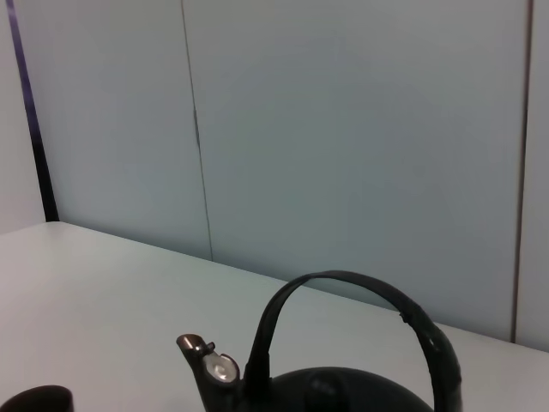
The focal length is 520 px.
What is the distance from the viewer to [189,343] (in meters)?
0.295

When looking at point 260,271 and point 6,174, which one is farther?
point 6,174

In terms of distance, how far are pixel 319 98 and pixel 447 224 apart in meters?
0.184

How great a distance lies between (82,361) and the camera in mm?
488

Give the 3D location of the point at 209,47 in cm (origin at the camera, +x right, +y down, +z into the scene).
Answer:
(-8.5, -19.2, 62.7)

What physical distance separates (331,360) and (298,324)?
74 mm

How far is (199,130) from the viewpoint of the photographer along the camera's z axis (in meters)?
0.681

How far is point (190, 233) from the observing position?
75.5 cm

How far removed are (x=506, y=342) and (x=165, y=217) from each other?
49.5 centimetres

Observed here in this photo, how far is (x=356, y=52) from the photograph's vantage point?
50.6 cm

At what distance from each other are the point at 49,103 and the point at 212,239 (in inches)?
15.71

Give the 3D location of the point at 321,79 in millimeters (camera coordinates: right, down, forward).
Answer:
(43, -133, 540)

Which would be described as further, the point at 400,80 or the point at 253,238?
the point at 253,238

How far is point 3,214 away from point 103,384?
0.568m

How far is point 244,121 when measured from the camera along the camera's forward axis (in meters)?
0.627

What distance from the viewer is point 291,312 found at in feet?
1.823

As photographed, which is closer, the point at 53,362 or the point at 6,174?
the point at 53,362

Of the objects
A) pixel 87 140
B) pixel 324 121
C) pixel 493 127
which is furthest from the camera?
pixel 87 140

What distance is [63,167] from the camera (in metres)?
0.917

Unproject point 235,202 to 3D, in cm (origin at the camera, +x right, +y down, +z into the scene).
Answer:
(-5.8, -0.7, 67.7)

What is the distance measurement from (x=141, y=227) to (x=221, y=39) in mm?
348

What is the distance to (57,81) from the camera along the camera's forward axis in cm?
84.9

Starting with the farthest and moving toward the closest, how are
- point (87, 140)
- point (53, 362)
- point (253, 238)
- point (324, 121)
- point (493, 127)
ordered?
1. point (87, 140)
2. point (253, 238)
3. point (324, 121)
4. point (53, 362)
5. point (493, 127)
